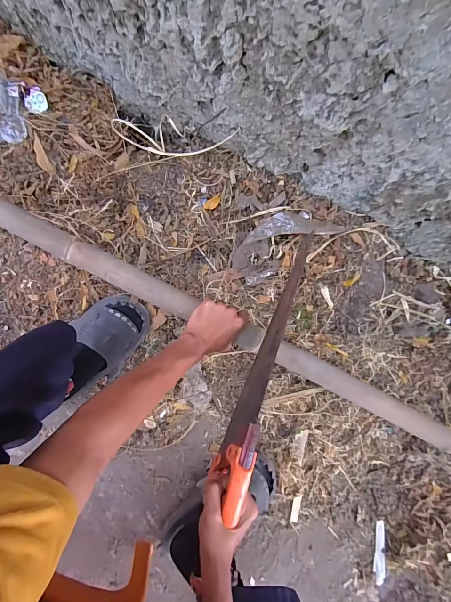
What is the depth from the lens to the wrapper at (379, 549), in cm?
78.5
